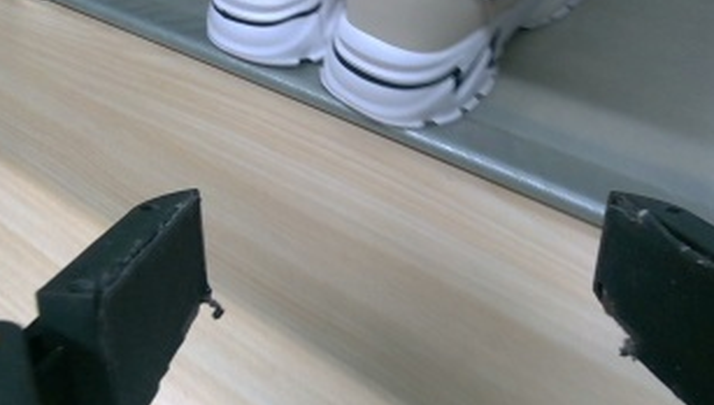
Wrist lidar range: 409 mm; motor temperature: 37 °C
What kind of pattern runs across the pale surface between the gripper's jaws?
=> It has a light wood-grain pattern of fine streaks.
Distance of the point at (410, 36) from camera < 10 centimetres? (Y/N)
=> N
Estimate the camera's range to the spot at pixel (491, 124). [centimeters] A rough figure will do.
=> ~25 centimetres
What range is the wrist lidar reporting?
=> 409 mm
Depth check: which is nearer the camera, the spot at pixel (343, 399) or the spot at pixel (231, 5)?
=> the spot at pixel (343, 399)
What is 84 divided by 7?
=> 12
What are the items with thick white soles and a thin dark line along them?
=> A pair of shoes
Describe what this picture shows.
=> A robot gripper's two dark jaws are open above a light wood-grain surface, with white-soled shoes resting on a grey tray or mat beyond.
